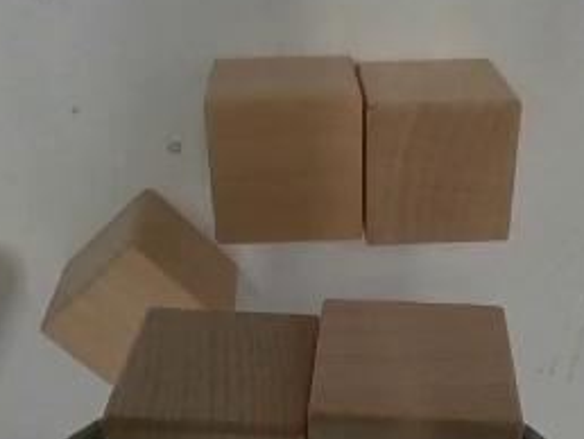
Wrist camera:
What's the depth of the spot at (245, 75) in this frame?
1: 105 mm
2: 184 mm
2
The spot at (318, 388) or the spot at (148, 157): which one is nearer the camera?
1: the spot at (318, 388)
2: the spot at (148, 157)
1
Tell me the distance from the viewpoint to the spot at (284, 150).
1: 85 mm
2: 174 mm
2
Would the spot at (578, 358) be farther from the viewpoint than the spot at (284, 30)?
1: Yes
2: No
1
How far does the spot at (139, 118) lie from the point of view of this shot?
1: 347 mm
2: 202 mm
2
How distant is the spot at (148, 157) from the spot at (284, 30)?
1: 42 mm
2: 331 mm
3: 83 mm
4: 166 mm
1
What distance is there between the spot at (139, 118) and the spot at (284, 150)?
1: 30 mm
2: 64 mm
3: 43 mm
3
